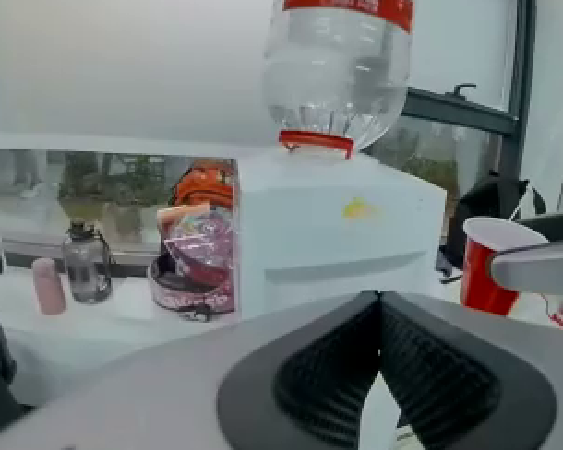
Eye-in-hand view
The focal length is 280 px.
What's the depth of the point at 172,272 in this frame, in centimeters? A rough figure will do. 78
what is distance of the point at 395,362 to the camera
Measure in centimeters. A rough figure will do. 10
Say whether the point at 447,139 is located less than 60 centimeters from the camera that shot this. no
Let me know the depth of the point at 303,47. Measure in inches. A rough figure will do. 13
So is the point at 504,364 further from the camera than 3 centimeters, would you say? yes
